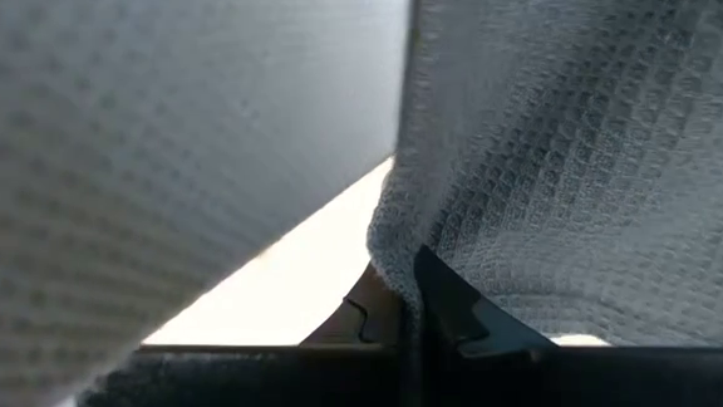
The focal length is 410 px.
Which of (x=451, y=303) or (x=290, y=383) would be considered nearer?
(x=290, y=383)

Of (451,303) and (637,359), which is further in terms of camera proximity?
(451,303)

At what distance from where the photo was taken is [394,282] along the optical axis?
0.08m

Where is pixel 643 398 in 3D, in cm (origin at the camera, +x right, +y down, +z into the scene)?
(2.5, 1.7, 3.5)

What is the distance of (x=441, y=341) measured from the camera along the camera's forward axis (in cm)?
6.8

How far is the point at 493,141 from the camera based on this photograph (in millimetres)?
119

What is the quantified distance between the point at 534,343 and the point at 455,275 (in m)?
0.03

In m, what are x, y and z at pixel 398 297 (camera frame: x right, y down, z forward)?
(0.007, 0.017, 0.076)

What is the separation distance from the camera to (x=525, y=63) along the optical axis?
4.44 inches

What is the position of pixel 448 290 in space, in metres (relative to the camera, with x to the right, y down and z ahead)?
(0.016, 0.016, 0.077)

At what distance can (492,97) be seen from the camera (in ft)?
0.38

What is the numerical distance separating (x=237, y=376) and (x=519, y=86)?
0.11 meters

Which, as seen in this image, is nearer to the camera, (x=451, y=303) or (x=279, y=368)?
(x=279, y=368)

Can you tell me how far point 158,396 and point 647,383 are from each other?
0.137 feet

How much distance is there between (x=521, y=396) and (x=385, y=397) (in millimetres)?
17

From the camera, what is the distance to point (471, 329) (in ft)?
0.21

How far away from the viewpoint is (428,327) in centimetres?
7.6

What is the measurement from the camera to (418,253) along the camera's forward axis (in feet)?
0.32

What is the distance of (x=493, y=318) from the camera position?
0.217 feet

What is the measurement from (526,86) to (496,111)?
0.01m
